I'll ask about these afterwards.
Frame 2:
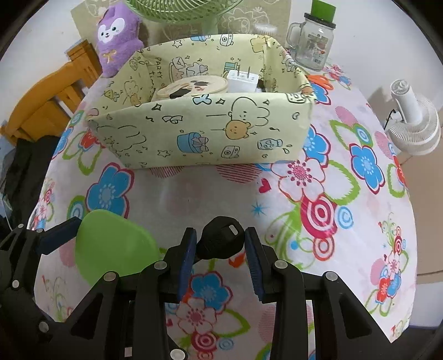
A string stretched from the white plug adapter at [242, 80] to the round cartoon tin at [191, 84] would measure 6 cm.
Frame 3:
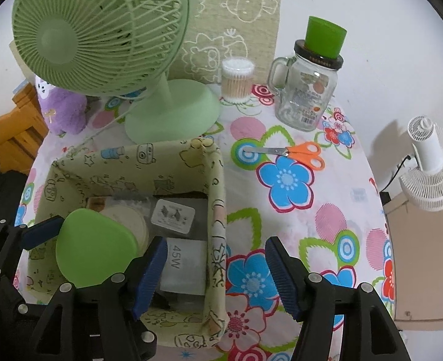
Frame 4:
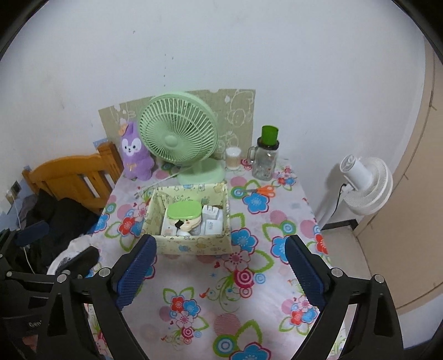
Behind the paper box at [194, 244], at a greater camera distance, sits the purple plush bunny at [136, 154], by 20 cm.
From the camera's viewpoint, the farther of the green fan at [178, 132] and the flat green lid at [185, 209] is the flat green lid.
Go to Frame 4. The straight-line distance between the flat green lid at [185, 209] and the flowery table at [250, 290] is 25 cm.
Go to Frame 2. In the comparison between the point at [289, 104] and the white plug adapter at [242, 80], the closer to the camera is the point at [289, 104].
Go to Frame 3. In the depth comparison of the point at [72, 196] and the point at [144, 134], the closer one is the point at [72, 196].
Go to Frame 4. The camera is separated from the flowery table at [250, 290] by 33 cm.
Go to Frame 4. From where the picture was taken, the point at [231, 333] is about 26 cm away.
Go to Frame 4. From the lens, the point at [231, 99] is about 52 cm away.
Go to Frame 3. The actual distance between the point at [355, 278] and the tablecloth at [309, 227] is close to 10 cm.
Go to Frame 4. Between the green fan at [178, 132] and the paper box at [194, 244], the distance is 25 cm.
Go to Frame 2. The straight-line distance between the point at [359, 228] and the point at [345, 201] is 4 cm.
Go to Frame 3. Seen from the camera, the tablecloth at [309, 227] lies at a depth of 22 cm.
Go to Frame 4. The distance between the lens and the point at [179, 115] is 34 cm.
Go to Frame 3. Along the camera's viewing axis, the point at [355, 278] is 18 cm out.
